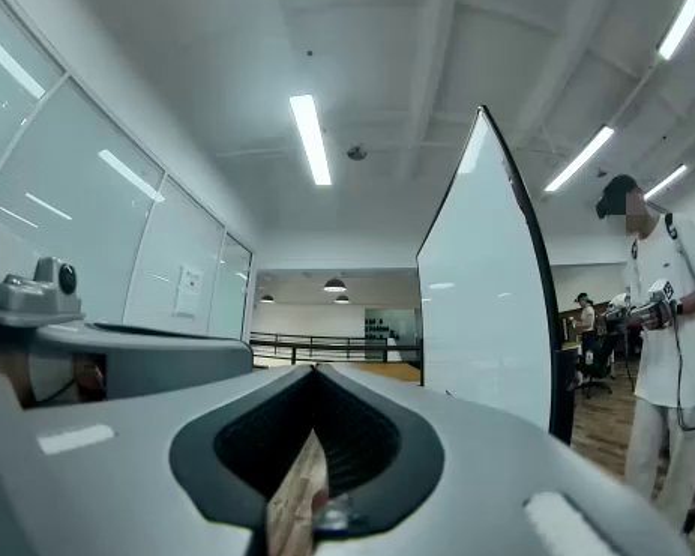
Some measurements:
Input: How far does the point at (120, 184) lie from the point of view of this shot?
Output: 1137 mm.
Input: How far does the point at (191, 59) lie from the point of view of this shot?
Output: 1284 mm.
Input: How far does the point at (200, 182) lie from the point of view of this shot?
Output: 2171 mm.
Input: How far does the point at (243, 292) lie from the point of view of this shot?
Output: 3242 mm.
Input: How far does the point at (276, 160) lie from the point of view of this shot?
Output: 2588 mm.
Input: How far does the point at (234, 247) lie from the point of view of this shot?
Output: 2928 mm.
